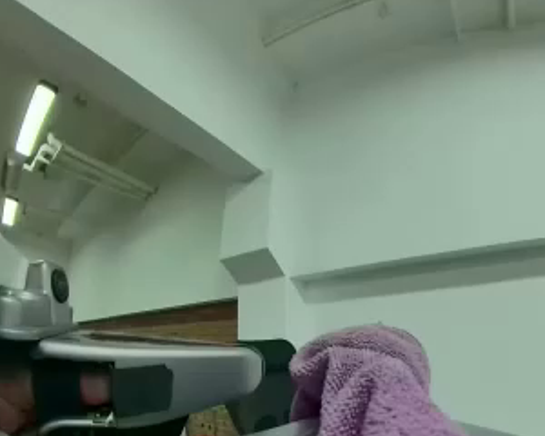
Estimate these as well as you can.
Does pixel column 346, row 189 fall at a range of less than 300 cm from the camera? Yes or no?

Yes.

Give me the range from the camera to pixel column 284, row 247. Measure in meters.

Its depth is about 1.736 m.

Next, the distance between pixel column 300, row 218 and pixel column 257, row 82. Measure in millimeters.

Roughly 1048 mm.

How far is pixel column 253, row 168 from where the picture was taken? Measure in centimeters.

Looks like 188.5 cm.

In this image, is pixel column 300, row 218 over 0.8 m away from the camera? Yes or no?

Yes.

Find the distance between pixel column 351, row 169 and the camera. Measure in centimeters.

168.3 cm.

